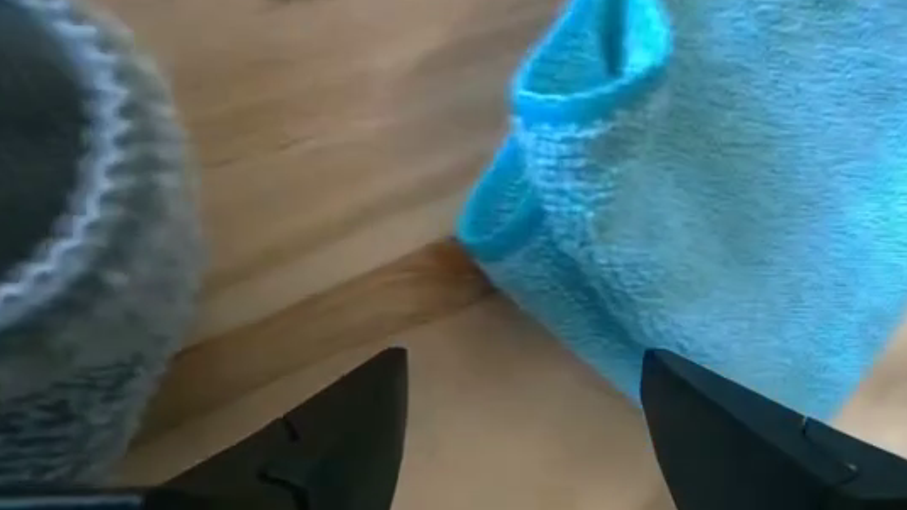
> To grab the towel at (768, 117), do I steer left or right?
[a] right
[b] left
a
> In this picture, how far from the camera is the towel at (768, 117)?
[a] 25.7 centimeters
[b] 13.1 centimeters
b
> To aim straight at the towel at (768, 117), how far up or down in the tool frame should the gripper travel?
[a] 4.8 centimeters down
[b] 4.8 centimeters up
b
